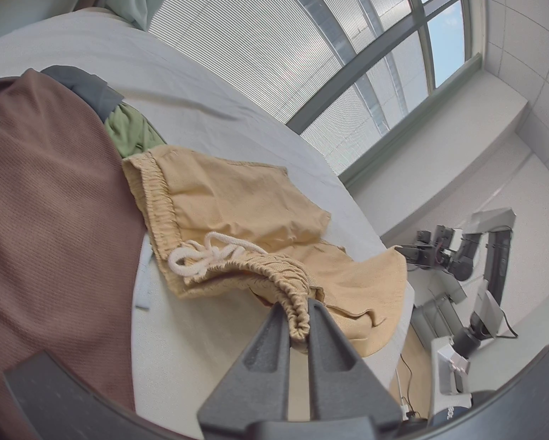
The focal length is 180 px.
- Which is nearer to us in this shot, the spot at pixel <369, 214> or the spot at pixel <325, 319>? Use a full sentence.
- Measured from the camera, the closer of the spot at pixel <369, 214> and the spot at pixel <325, 319> is the spot at pixel <325, 319>.
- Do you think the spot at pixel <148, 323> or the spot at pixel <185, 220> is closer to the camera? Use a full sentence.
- Of the spot at pixel <148, 323> and the spot at pixel <185, 220>, the one in front from the camera's view is the spot at pixel <148, 323>.
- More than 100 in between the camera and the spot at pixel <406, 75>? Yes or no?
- no
